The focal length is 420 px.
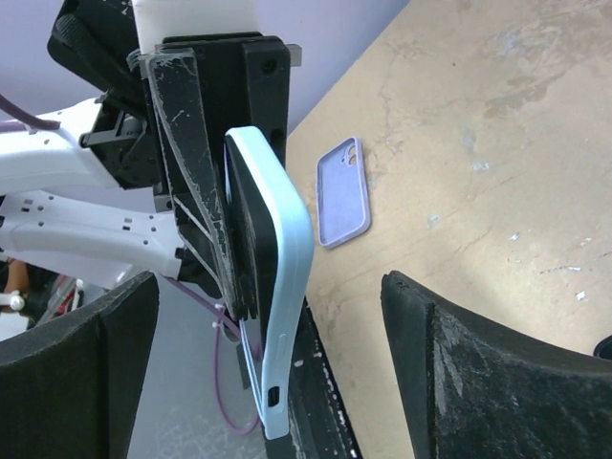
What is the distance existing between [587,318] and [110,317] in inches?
13.04

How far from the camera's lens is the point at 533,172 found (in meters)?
0.39

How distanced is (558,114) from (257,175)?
0.36 metres

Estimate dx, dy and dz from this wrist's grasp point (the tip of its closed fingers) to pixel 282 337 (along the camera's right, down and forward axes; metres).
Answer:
(0.004, 0.022, 0.002)

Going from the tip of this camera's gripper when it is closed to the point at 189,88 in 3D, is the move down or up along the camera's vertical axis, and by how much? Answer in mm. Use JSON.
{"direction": "up", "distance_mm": 80}

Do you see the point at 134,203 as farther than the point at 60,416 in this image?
Yes

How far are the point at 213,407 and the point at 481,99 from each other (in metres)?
0.50

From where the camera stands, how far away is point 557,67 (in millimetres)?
411

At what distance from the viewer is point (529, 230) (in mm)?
366

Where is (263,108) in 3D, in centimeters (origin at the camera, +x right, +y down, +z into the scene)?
(-2.0, -5.7, 19.5)

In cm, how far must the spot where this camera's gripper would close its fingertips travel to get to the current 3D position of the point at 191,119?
8.7

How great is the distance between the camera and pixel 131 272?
964mm

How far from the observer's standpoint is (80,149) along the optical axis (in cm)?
30.5

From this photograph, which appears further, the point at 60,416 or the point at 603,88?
the point at 603,88

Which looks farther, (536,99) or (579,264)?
(536,99)

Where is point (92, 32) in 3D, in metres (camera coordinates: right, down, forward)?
(-0.126, -0.116, 0.235)

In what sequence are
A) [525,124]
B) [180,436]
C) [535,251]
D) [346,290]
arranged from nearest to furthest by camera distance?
[535,251]
[525,124]
[346,290]
[180,436]

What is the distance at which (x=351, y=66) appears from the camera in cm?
66.5

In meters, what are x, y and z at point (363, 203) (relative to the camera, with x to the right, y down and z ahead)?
(0.068, -0.031, 0.506)

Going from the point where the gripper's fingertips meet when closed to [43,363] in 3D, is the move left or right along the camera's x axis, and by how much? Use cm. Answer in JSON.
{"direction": "left", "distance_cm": 3.4}

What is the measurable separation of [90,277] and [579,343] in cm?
98.9

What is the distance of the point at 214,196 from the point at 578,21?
42.0 cm

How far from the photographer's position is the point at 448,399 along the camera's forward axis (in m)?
0.10

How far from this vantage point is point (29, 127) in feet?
1.05

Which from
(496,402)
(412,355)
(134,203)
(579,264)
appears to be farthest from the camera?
(134,203)

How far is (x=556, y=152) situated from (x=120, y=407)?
1.308ft

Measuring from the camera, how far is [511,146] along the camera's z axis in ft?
1.35
